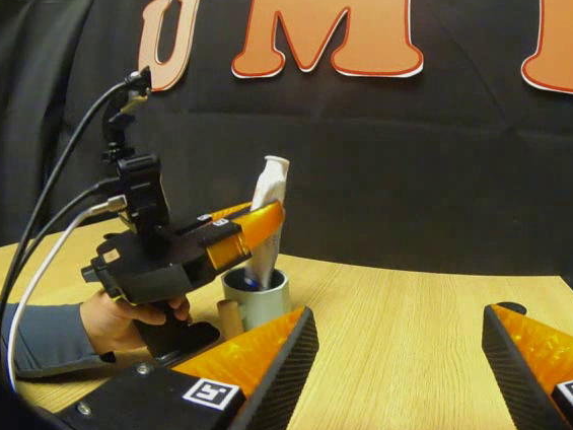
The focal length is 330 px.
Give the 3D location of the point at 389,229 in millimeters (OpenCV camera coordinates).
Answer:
(181, 32, 555)

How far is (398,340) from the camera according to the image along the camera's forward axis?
34.9 cm

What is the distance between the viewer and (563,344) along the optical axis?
3.09 inches

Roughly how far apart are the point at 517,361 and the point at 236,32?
0.702 meters

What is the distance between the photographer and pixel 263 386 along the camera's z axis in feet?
0.306

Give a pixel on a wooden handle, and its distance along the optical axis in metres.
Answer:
(229, 317), 0.331 metres

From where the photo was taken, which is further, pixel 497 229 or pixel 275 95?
pixel 275 95

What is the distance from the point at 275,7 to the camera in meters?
0.505

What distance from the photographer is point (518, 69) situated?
1.141ft

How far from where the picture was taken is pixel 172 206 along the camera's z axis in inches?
32.16

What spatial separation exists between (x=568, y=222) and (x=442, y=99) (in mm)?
326

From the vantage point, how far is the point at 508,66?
35.4 cm

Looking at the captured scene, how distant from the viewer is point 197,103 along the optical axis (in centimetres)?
67.2

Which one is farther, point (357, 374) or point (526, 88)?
point (526, 88)

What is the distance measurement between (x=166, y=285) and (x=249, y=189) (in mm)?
448

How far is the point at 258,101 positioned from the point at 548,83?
1.697ft

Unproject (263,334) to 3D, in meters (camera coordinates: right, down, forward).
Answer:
(-0.013, 0.058, 0.133)

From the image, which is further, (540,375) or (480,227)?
(480,227)

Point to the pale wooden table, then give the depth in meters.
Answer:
(403, 348), 0.333 meters
